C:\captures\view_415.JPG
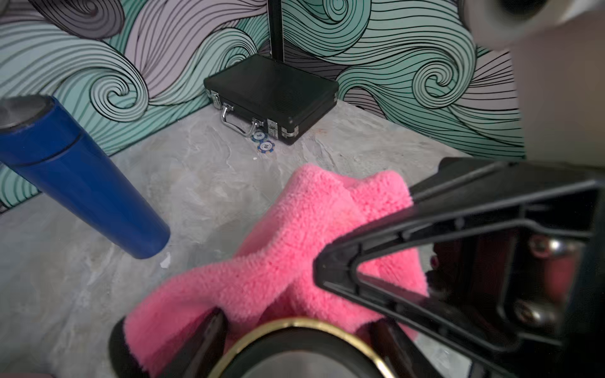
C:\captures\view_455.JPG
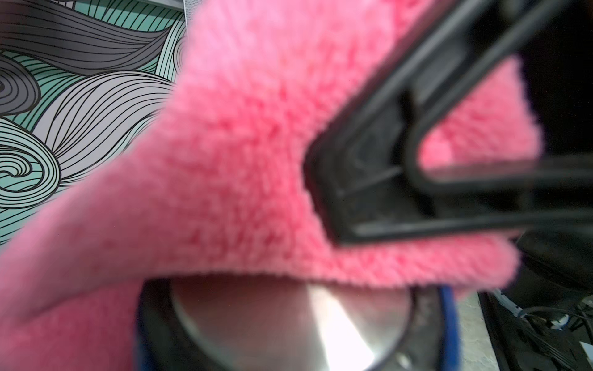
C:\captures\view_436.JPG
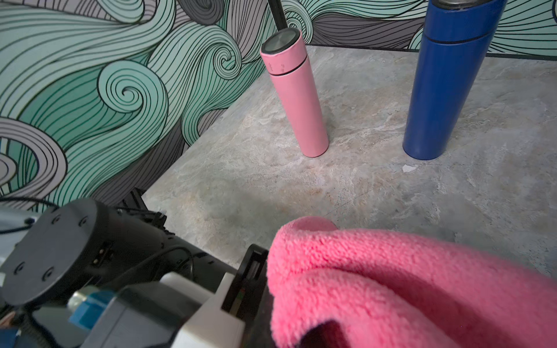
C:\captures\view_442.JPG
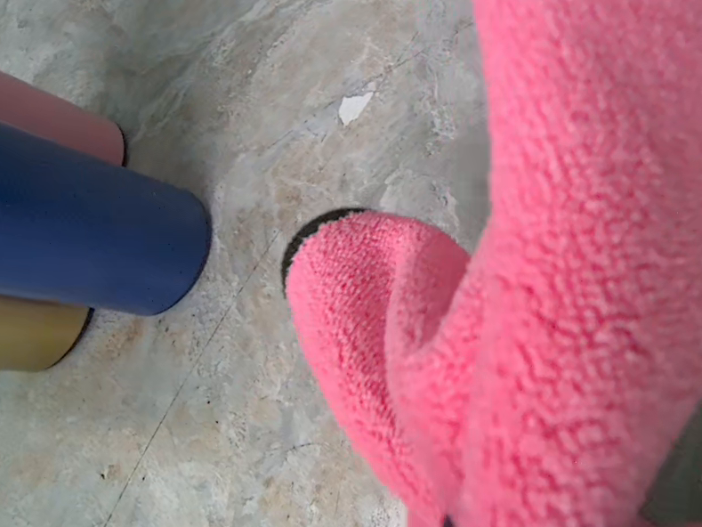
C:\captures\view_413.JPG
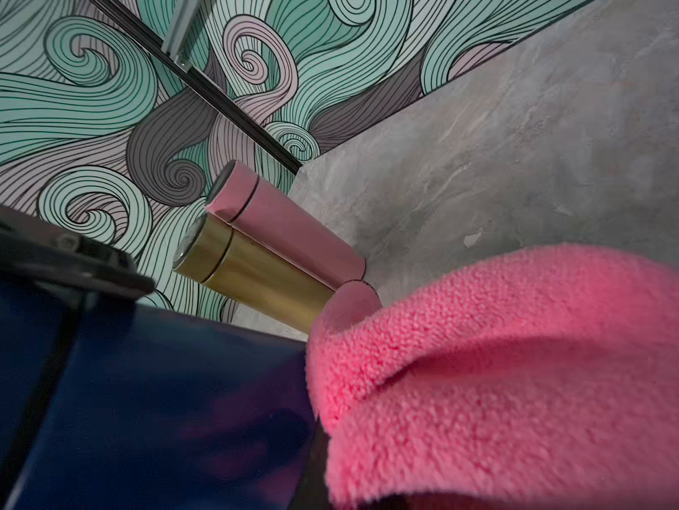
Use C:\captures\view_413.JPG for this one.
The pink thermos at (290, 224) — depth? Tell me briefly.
Around 0.348 meters.

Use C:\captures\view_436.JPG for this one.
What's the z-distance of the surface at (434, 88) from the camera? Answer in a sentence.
That's 0.244 meters.

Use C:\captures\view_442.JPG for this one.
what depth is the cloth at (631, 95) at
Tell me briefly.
Maybe 0.062 meters.

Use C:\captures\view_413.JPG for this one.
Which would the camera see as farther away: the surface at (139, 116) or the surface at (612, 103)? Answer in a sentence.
That would be the surface at (139, 116).

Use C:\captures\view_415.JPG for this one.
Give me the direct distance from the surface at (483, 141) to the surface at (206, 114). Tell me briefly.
Just about 0.702 meters.

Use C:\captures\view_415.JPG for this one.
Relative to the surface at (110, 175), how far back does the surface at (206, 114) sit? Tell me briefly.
0.330 meters farther.

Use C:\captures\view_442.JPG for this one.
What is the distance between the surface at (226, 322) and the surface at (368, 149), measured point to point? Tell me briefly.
Approximately 0.109 meters.

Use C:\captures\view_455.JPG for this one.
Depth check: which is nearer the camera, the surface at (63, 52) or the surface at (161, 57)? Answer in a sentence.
The surface at (63, 52) is closer.

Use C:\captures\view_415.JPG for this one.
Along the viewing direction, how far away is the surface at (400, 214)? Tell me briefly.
0.073 meters.

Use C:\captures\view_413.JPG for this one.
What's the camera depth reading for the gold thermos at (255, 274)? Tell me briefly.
Somewhere near 0.308 meters.

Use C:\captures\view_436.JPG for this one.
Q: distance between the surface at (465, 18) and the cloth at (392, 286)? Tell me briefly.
About 0.249 meters.

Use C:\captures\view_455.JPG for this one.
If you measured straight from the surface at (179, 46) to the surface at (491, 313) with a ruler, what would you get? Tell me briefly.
Straight line: 0.857 meters.

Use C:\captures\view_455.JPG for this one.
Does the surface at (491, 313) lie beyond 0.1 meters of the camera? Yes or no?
yes

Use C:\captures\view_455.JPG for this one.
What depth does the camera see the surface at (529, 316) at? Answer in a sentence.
The surface at (529, 316) sits about 0.242 meters away.

